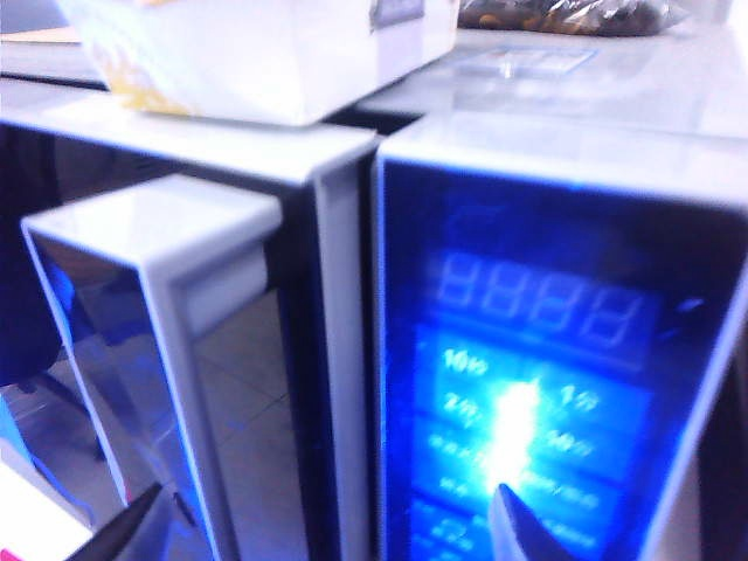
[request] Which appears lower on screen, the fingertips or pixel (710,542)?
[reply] pixel (710,542)
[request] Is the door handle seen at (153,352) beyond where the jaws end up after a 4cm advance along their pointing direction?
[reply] no
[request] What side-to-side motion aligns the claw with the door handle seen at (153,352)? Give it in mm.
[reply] 34mm left
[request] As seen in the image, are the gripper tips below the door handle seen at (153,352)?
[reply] yes
